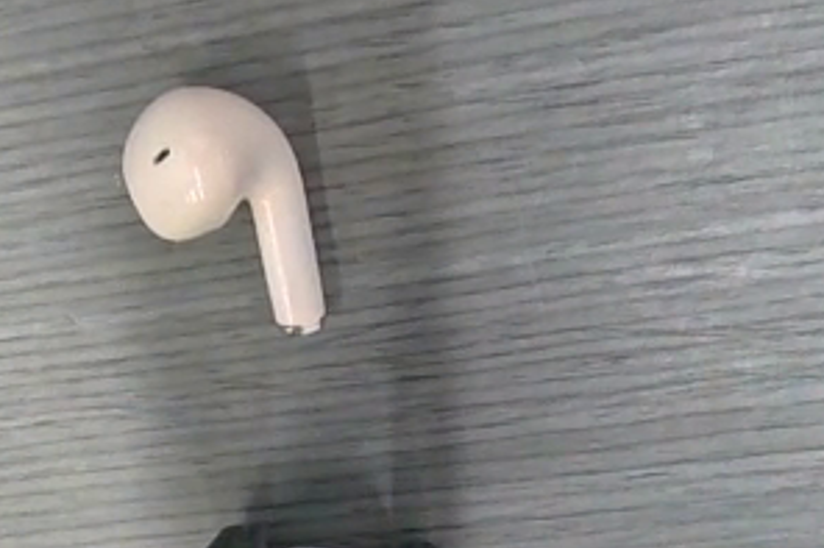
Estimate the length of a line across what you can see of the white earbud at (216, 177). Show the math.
True span ~ 2.5 cm
Opposite edges: (140, 120), (316, 252)
Apparent span = sqrt((316 - 140)**2 + (252 - 120)**2) = 220 px
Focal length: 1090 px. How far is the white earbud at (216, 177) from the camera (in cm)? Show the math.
Depth = focal length * true span / apparent span = 1090 * 2.5 / 220 = 12.4 cm
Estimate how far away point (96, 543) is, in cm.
15.3
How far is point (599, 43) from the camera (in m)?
0.117
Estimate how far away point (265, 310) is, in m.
0.135
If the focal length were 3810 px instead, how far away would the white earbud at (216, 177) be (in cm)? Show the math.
Depth = focal length * true span / apparent span = 3810 * 2.5 / 220 = 43.3 cm
